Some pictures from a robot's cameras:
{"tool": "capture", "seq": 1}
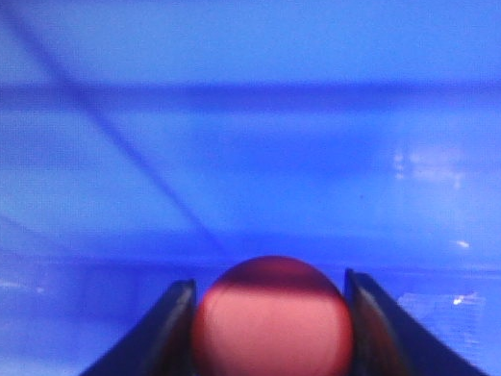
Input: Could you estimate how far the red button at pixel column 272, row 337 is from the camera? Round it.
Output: 10 cm from the camera.
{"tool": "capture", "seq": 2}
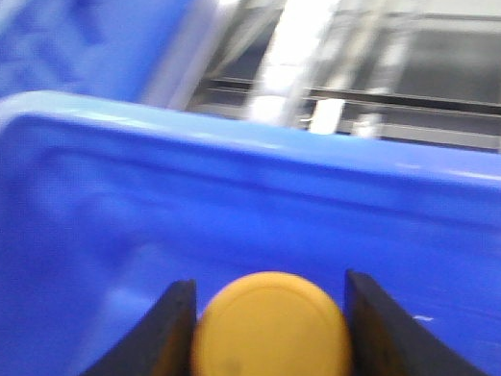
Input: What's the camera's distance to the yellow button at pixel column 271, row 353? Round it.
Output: Estimated at 9 cm.
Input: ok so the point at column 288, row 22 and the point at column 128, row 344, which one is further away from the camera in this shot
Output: The point at column 288, row 22, it's more distant.
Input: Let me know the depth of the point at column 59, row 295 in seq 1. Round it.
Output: It's roughly 19 cm from the lens.
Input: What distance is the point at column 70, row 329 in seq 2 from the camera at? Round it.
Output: Depth: 31 cm.
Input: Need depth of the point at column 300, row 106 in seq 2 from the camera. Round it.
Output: About 40 cm from the camera.
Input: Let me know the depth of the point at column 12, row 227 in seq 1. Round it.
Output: Maybe 16 cm.
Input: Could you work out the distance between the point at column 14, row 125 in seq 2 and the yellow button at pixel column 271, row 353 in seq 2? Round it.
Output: The distance is about 19 cm.
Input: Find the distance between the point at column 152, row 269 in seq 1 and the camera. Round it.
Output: It's roughly 19 cm from the lens.
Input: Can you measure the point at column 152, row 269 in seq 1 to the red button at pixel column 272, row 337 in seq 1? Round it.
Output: About 10 cm.
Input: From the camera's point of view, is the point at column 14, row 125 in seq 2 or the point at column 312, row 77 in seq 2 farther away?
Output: The point at column 312, row 77 in seq 2 is further away.
